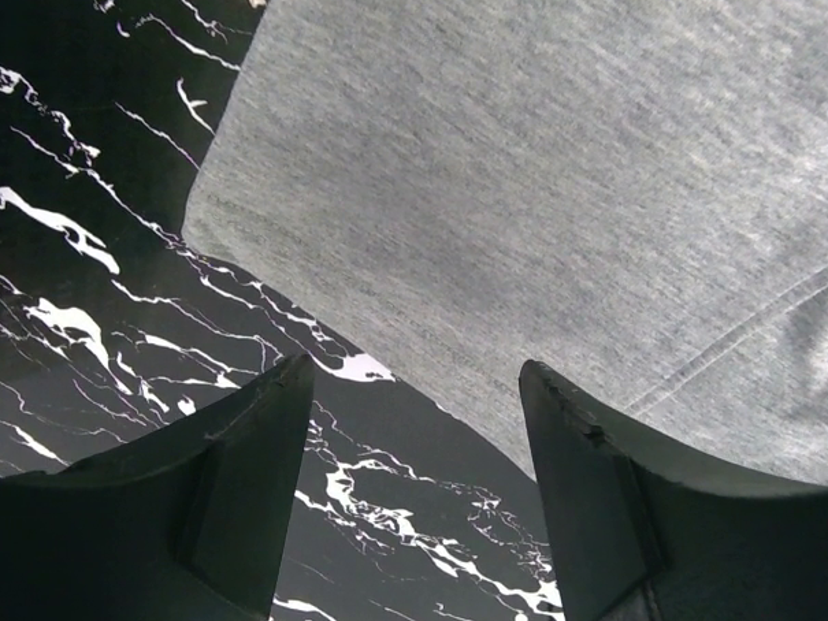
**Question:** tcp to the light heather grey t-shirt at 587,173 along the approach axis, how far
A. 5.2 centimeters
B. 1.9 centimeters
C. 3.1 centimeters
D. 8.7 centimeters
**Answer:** C

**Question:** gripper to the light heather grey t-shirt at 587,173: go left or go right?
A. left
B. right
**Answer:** B

